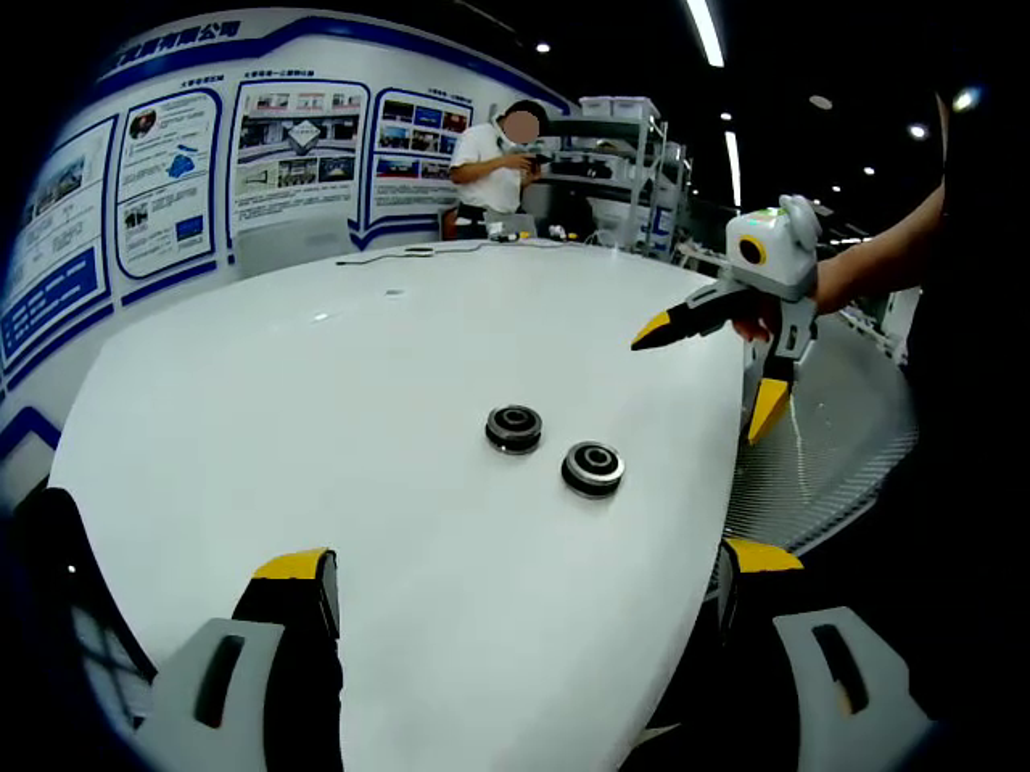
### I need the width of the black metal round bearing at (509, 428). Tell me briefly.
Something like 0.042 metres.

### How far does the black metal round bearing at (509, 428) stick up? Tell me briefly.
Its top is 0.021 metres up.

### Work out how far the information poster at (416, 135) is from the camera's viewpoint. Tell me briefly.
Somewhere near 1.904 metres.

